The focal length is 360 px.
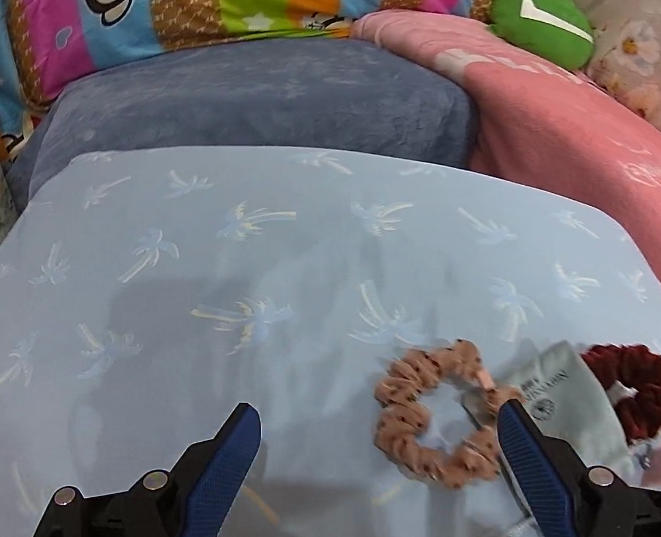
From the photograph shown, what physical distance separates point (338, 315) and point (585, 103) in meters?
0.68

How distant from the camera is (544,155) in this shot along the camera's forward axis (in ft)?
1.49

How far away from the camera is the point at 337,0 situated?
26.55 inches

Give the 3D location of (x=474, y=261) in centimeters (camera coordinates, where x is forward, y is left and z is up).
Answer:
(24.4, -10.2, 0.6)

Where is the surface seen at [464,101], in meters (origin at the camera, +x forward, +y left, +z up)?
(0.563, -0.227, 0.305)

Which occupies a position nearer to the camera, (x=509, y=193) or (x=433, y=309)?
(x=433, y=309)

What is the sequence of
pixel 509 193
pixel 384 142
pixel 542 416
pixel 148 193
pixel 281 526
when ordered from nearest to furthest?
1. pixel 281 526
2. pixel 542 416
3. pixel 148 193
4. pixel 509 193
5. pixel 384 142

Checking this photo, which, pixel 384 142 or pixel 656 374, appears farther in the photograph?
pixel 384 142

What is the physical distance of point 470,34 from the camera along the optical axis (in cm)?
71.8

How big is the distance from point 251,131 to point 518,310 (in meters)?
0.37

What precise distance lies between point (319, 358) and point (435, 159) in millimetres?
536

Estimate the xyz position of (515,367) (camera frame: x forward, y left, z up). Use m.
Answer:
(0.187, -0.109, -0.058)

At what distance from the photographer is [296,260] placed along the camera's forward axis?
231 millimetres

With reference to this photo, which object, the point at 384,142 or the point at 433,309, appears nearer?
the point at 433,309

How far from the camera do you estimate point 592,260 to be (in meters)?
0.26

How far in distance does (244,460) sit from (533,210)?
324 mm

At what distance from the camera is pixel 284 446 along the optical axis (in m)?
0.15

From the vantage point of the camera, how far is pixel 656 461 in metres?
0.13

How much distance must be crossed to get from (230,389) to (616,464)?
210 millimetres

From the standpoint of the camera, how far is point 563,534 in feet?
0.16

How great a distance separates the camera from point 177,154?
320mm

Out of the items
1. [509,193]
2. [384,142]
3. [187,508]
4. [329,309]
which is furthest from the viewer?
[384,142]

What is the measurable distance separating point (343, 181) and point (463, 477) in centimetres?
23.7
